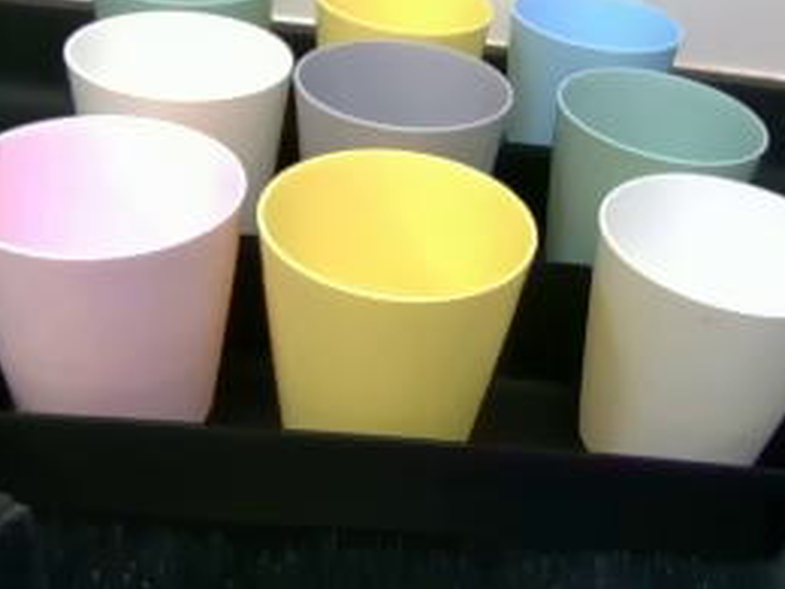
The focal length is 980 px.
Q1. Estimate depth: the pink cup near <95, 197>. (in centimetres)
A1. ~29.1 cm

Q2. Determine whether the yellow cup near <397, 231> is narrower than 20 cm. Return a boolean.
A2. True

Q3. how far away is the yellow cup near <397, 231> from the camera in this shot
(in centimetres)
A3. ~30.9 cm

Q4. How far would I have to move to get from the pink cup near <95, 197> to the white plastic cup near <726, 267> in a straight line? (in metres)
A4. ~0.198 m

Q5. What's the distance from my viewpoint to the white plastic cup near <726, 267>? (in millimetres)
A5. ~318 mm

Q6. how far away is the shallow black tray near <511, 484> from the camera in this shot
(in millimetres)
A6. ~272 mm

